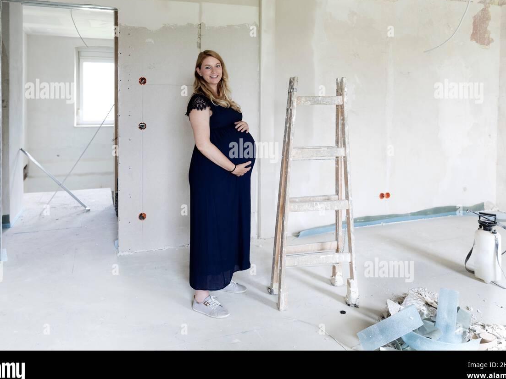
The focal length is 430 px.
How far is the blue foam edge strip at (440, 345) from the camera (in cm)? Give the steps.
Opposite edges: (401, 338), (479, 348)
Physical span ≈ 35.2 cm
Span in pixels = √((479 − 401)² + (348 − 338)²) = 79 px
Depth = focal length × physical span ÷ span in pixels = 430 × 35.2 ÷ 79 = 191.6 cm
